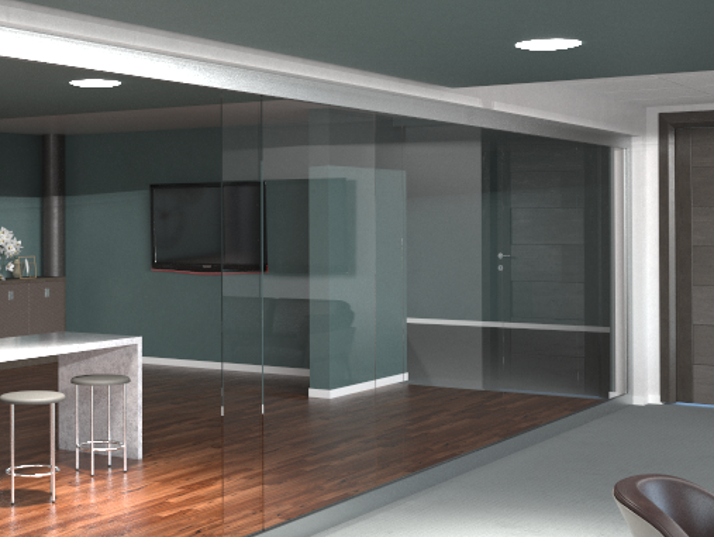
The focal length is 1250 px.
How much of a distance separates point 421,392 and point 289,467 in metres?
1.29

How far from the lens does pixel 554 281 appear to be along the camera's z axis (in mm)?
8086

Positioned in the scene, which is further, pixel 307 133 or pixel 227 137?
pixel 307 133

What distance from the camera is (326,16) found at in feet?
13.4

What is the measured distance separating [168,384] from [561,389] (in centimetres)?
360

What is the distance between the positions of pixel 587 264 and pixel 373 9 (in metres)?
4.99

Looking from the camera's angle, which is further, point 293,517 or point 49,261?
point 49,261

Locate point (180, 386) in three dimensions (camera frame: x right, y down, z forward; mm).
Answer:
(-1445, 971, 10212)

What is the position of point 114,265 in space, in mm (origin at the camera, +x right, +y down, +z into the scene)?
(-2353, -24, 11998)

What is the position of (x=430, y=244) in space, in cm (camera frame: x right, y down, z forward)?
(37, -13, 650)

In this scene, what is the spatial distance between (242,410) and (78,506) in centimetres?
137

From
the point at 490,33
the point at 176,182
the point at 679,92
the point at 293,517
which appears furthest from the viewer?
the point at 176,182

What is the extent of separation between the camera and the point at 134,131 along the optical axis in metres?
11.8

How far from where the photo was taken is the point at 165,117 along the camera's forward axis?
1028cm

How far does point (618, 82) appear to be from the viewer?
7.75 m

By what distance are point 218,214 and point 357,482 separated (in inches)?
226

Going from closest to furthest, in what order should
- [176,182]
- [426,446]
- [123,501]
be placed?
1. [123,501]
2. [426,446]
3. [176,182]

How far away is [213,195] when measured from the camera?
1128cm

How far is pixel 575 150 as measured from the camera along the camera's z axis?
27.6 ft

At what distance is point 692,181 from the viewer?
941cm

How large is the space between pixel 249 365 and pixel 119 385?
2.30 meters

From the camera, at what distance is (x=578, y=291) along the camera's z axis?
334 inches

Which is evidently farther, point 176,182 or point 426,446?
point 176,182
